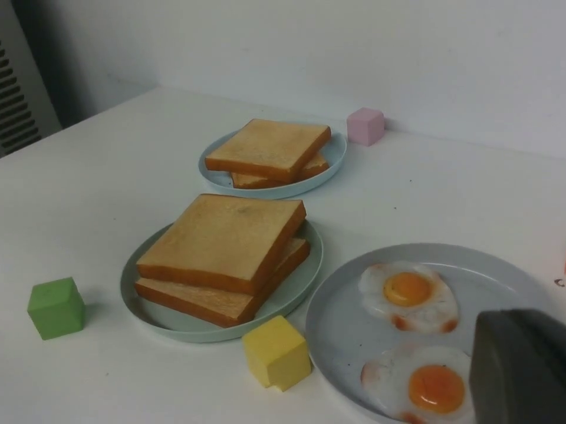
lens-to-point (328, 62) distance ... 72.2 cm
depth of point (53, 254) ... 58.1 cm
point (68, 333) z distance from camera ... 46.9 cm
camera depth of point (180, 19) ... 86.4 cm
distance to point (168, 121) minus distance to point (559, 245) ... 38.5 cm
